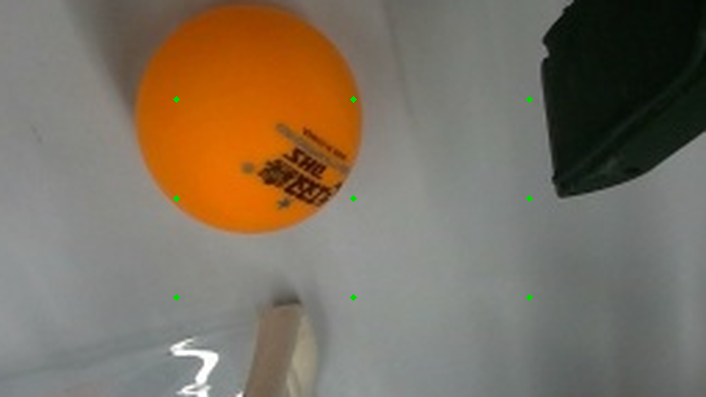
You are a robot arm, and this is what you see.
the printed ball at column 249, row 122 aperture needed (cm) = 3.7
